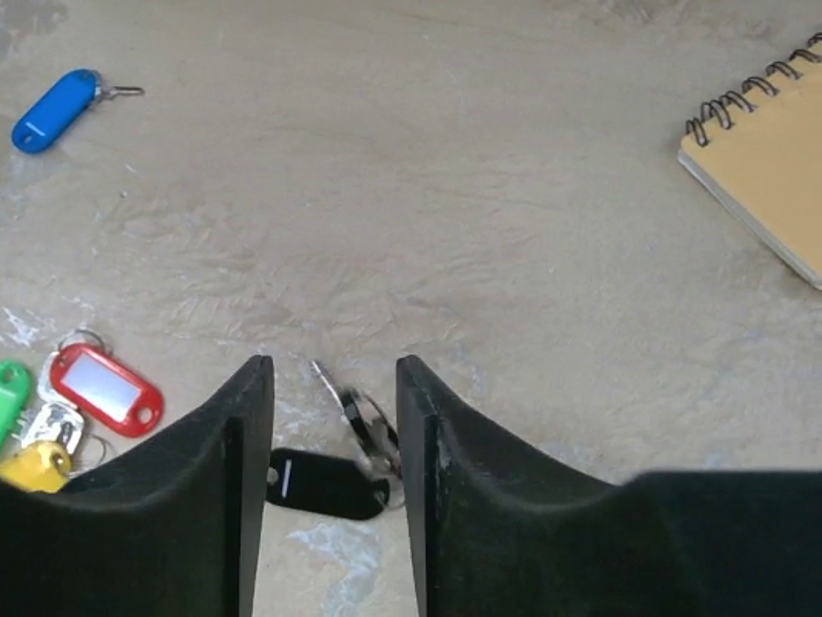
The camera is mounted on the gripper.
The yellow-tagged key at [39, 469]: move left or right to align with the gripper?
Answer: Right.
On which side of the gripper's jaws does the red-tagged key at [107, 389] appear in the photo, left or right?
Answer: Left.
Please state whether the blue-tagged key at [79, 88] is down or up from the red-tagged key at [107, 389] in the image frame.
Answer: Up.
